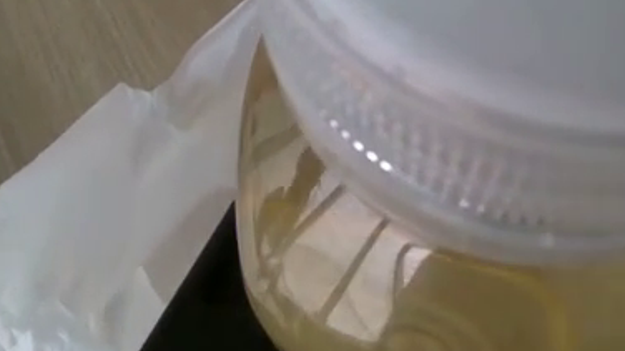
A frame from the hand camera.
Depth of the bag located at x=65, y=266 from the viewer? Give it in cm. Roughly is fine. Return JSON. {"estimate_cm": 16}
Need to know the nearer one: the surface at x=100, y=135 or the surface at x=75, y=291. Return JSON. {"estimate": "surface at x=75, y=291"}
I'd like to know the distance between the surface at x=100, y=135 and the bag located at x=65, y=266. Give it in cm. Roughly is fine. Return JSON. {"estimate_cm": 5}
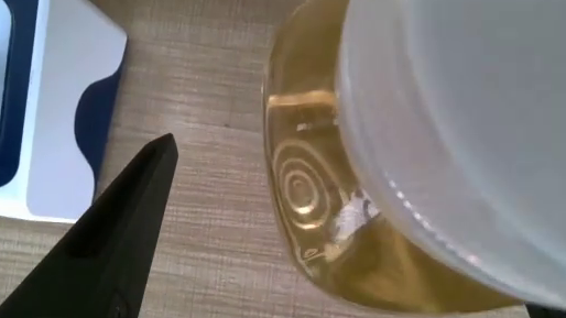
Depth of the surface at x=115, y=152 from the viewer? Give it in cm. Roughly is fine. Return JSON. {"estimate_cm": 20}
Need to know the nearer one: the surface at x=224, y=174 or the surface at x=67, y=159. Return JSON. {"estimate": "surface at x=67, y=159"}
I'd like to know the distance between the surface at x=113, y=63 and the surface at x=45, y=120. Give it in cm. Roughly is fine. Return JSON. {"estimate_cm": 5}
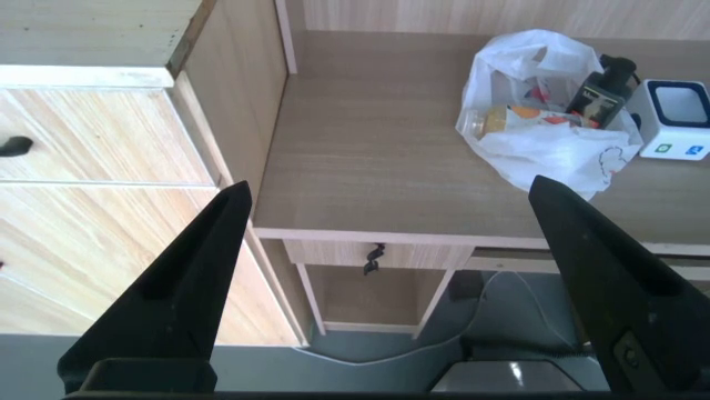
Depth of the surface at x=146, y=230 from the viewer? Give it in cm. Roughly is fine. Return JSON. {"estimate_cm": 49}
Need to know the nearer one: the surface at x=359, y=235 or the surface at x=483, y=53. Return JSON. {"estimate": "surface at x=359, y=235"}
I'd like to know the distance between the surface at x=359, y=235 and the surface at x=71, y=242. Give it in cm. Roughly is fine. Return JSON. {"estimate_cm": 42}
